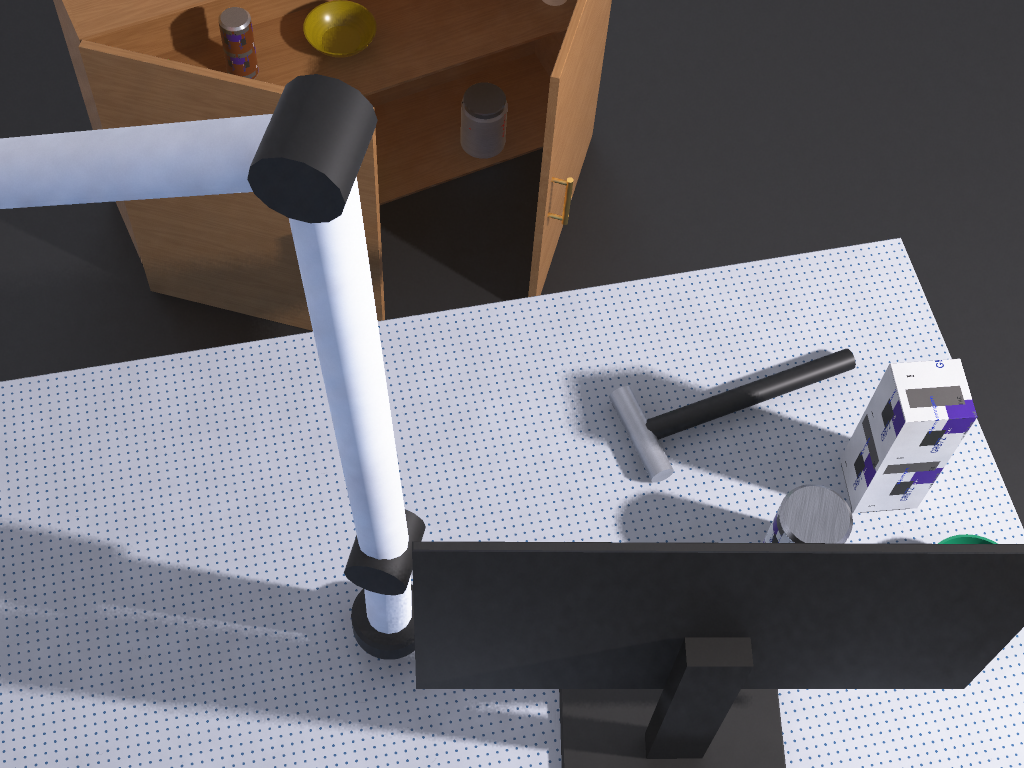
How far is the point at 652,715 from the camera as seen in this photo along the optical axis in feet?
4.66

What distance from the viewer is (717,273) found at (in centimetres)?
176.2

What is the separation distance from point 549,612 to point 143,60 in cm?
129.0

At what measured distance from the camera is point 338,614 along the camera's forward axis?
1.53 m

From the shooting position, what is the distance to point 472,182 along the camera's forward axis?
9.437ft

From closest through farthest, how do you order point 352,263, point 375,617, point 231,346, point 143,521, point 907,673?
point 352,263, point 907,673, point 375,617, point 143,521, point 231,346

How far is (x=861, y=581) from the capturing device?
114.2 cm

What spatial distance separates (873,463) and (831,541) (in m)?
0.11

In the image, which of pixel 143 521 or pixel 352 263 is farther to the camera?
pixel 143 521

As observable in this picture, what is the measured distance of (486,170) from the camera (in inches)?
113.87

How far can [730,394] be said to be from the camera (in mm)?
1651

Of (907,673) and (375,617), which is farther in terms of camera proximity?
(375,617)

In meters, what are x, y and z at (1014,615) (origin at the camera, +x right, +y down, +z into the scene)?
(0.407, 0.187, 1.210)

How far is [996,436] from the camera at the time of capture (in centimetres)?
265.0

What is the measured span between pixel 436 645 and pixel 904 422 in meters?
0.51

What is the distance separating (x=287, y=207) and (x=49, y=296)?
1963 millimetres

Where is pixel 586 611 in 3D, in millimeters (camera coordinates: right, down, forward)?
(59, 181, 1187)
